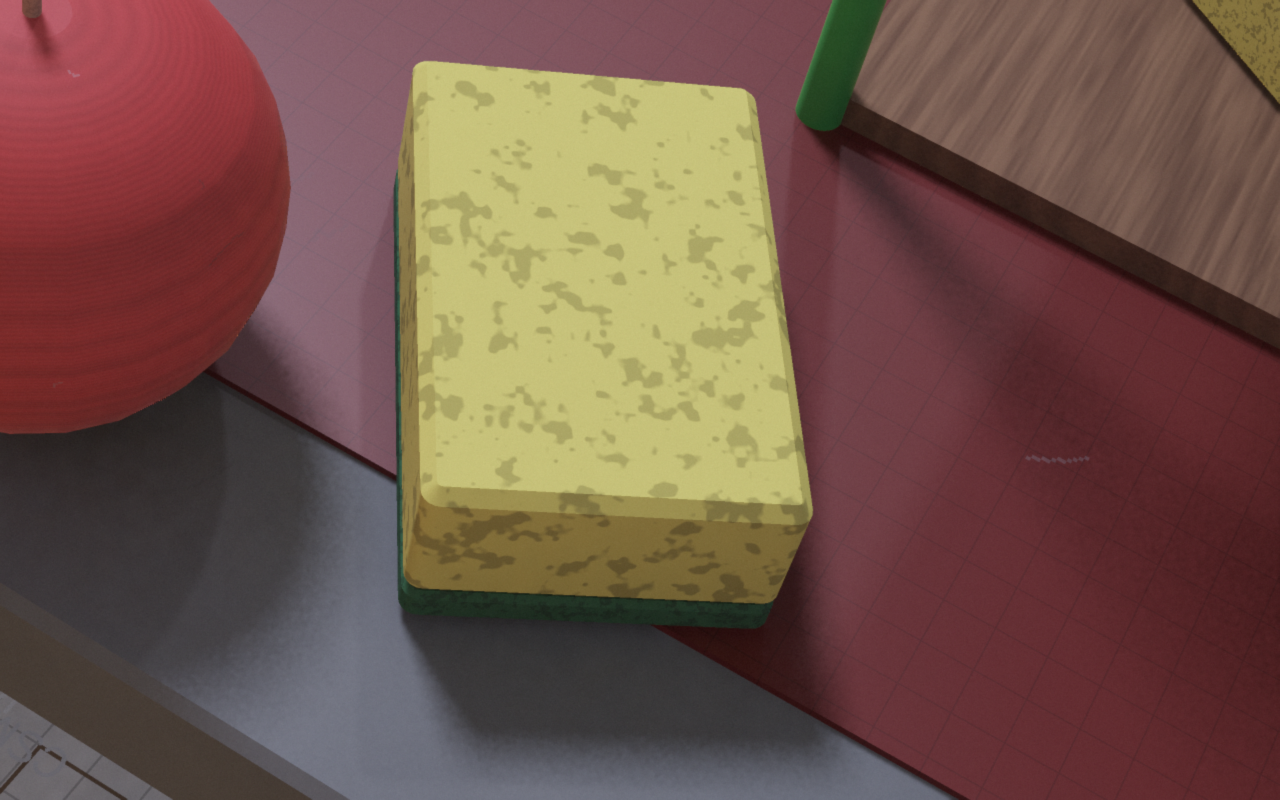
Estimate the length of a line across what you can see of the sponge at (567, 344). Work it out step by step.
Physical size ≈ 6.0 cm
Edge pixels: (395, 347), (788, 342)
Apparent size = sqrt((788 - 395)^2 + (347 - 342)^2) = 393 px
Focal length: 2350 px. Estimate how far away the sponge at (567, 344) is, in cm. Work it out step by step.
Distance = focal length * physical size / apparent size = 2350 * 6.0 / 393 = 35.9 cm
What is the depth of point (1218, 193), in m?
0.419
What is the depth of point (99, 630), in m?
0.331
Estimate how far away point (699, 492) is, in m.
0.326
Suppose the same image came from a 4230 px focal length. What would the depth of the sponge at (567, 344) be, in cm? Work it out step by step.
Distance = focal length * physical size / apparent size = 4230 * 6.0 / 393 = 64.6 cm
